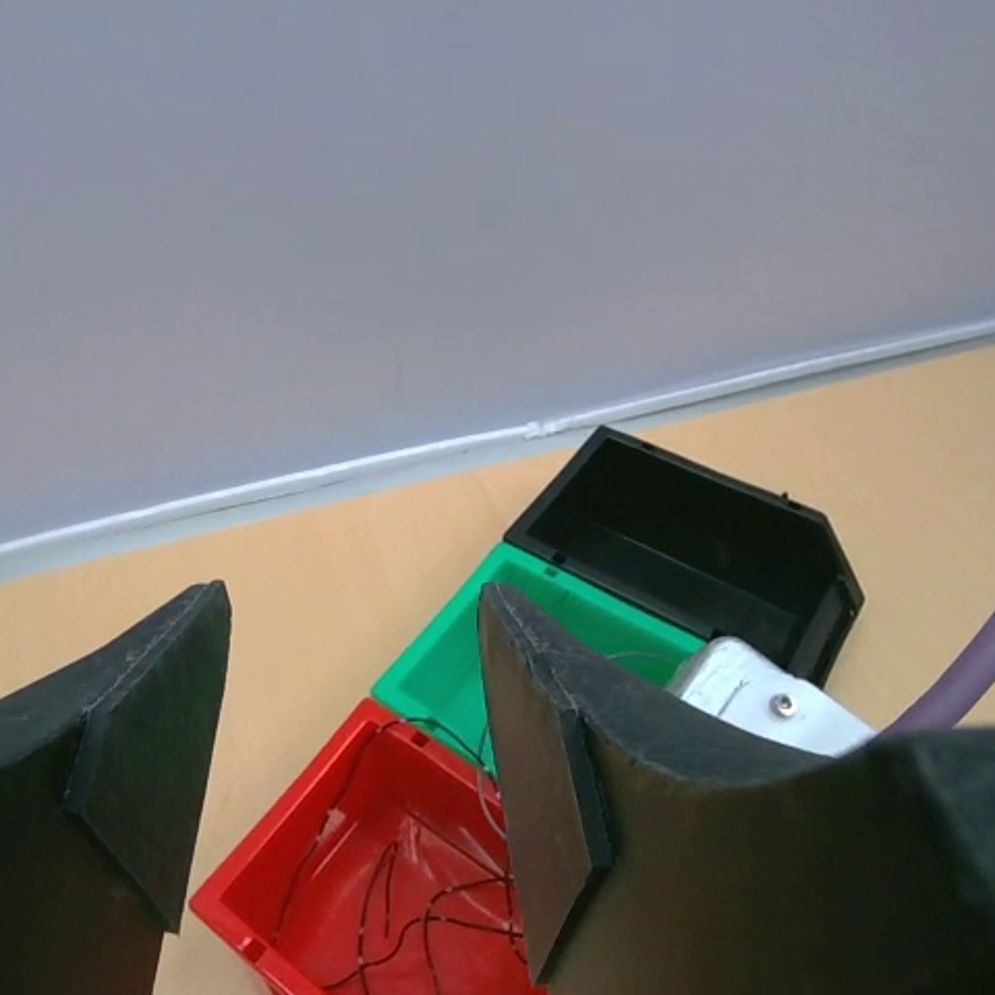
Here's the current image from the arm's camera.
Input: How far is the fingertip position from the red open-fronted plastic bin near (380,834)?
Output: 30.6 cm
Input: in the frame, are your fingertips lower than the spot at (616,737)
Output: no
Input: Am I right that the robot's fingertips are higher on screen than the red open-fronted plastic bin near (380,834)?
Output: yes
